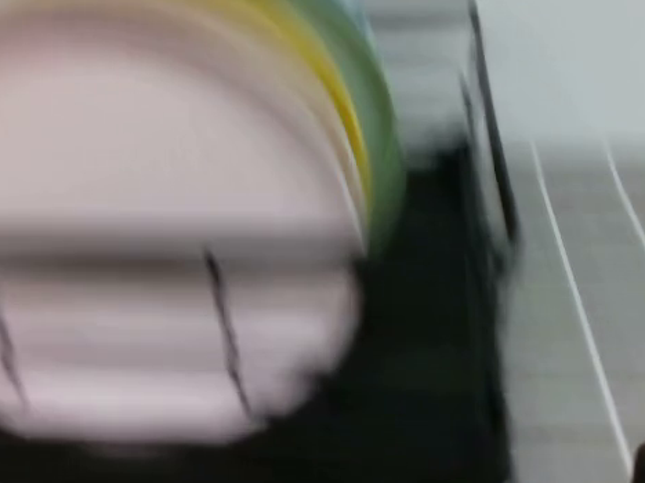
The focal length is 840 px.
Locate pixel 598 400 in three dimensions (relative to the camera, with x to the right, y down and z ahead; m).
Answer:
(0.125, 0.072, 0.374)

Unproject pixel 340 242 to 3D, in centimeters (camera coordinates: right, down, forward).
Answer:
(0.6, 0.0, 30.1)

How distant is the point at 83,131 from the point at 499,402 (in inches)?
7.81

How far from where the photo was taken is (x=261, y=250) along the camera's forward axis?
306mm

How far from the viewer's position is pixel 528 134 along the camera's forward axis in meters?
0.570

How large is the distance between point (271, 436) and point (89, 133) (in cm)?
13.2

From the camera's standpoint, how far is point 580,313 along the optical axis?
0.434 metres

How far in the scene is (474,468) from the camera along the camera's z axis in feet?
1.022

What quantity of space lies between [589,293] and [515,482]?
5.95 inches

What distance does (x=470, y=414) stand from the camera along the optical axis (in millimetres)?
341

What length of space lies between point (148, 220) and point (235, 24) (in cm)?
7.6

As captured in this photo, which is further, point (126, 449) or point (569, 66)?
point (569, 66)

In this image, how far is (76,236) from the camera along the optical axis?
0.312 metres

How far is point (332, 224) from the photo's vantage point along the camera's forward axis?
0.297 metres

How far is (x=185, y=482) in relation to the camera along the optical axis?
0.321 meters

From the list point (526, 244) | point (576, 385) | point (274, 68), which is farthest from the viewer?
point (526, 244)

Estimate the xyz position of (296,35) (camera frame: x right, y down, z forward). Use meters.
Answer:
(-0.009, -0.073, 0.302)

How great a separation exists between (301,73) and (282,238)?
0.058 metres

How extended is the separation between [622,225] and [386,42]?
188 millimetres

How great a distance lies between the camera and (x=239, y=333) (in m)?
0.325

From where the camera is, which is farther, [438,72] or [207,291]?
[438,72]

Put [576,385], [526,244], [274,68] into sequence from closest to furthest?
[274,68] → [576,385] → [526,244]

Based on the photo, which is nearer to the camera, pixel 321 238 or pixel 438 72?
pixel 321 238
